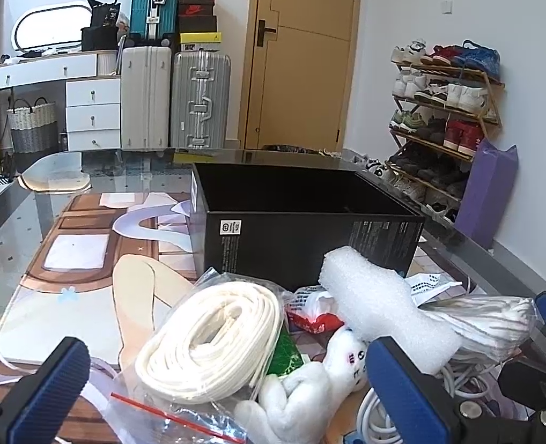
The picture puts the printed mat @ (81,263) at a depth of 24.7 cm.
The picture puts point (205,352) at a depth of 14.6 cm.
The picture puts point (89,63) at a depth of 155.5 cm.
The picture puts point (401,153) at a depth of 198.1 cm.
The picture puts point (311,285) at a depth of 24.5 cm.
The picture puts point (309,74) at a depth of 250.6 cm.
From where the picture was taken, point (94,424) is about 12.4 cm away.
